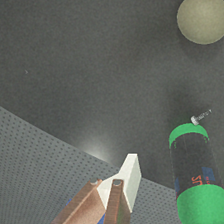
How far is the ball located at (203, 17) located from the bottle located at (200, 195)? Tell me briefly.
The distance is about 12.8 cm.
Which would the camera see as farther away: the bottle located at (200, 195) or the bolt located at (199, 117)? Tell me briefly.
The more distant is the bolt.
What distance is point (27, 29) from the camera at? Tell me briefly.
It's about 19.7 cm away.
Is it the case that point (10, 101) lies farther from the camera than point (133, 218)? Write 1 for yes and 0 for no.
0
